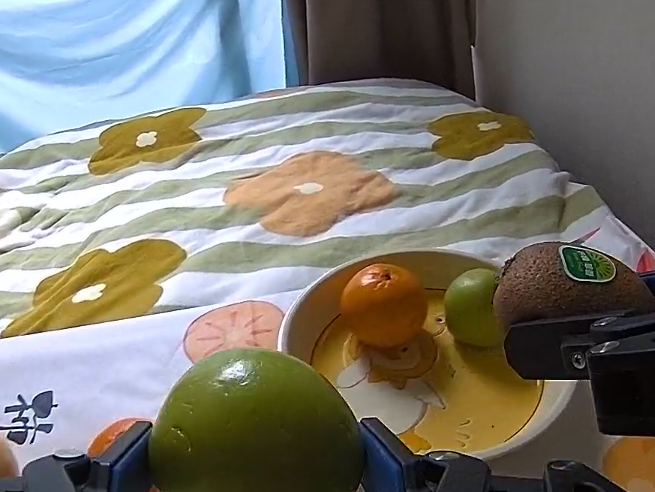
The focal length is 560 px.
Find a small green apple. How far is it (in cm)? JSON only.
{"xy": [474, 307], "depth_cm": 35.7}
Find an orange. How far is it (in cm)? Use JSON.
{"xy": [384, 303], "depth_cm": 36.4}
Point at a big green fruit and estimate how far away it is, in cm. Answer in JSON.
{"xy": [256, 454], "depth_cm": 12.1}
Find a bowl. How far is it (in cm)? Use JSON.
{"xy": [305, 311], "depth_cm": 39.8}
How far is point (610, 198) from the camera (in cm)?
99.2
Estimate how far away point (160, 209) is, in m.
0.975
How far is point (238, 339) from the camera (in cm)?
42.7
